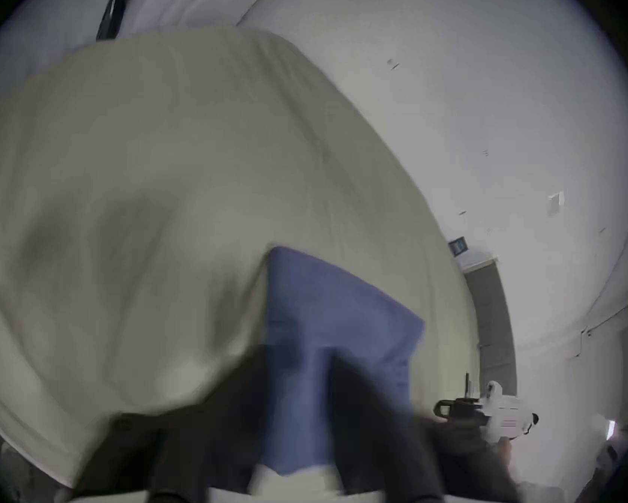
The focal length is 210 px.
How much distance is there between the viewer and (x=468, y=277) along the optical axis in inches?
56.53

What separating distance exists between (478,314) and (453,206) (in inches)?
31.22

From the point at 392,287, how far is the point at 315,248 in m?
0.201

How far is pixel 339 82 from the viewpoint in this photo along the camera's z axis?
30.51 inches

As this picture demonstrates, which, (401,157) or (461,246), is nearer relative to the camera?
(401,157)

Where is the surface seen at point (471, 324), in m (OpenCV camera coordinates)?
(1.009, 0.444, 1.065)

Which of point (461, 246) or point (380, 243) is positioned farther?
point (461, 246)

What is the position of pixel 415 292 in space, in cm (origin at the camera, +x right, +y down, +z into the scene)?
(24.1, 9.4, 46.2)

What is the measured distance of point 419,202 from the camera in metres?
0.962

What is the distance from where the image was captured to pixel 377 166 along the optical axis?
619 millimetres

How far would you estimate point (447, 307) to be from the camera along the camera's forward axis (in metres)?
0.688

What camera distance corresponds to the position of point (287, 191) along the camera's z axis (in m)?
0.253

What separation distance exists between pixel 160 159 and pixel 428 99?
109.8 cm

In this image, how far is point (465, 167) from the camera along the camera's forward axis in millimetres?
941

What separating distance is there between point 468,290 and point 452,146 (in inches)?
41.92

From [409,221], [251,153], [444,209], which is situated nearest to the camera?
[251,153]

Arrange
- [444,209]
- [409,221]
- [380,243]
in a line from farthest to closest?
[444,209]
[409,221]
[380,243]

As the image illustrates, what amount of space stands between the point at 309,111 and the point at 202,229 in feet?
1.358

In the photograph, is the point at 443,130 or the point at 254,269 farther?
the point at 443,130

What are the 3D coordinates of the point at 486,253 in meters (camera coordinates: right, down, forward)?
(1.395, -0.006, 1.357)

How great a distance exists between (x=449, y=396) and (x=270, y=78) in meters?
1.017

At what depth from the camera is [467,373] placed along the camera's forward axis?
76.0 cm

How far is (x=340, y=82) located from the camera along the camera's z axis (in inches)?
30.49
